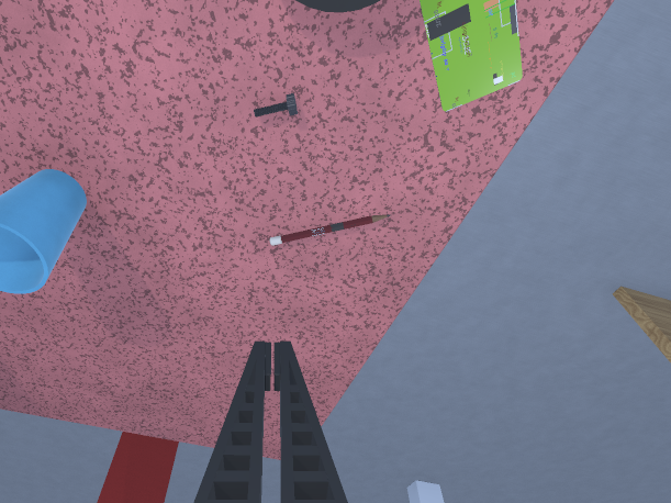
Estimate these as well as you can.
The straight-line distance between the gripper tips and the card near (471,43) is 0.263 meters.
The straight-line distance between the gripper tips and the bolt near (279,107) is 0.221 meters.
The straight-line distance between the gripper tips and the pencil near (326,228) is 0.244 meters.
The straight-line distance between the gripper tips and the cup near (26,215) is 0.242 meters.
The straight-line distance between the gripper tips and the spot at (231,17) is 0.241 meters.
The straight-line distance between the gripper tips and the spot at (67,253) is 0.343 meters.
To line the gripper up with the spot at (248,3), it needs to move 0.016 meters to the left.
